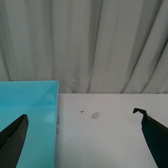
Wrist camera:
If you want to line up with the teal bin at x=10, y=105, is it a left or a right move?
left
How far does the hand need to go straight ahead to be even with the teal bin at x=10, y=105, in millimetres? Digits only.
307
